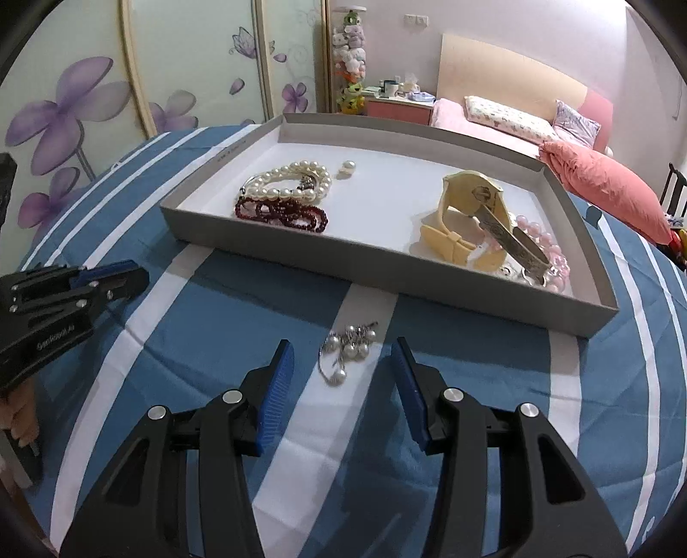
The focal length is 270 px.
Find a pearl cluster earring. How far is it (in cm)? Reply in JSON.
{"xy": [354, 341], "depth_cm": 12.8}
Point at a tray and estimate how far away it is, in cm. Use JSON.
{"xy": [366, 258], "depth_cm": 13.0}
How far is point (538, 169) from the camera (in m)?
0.219
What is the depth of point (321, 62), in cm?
151.9
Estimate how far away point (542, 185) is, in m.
0.216
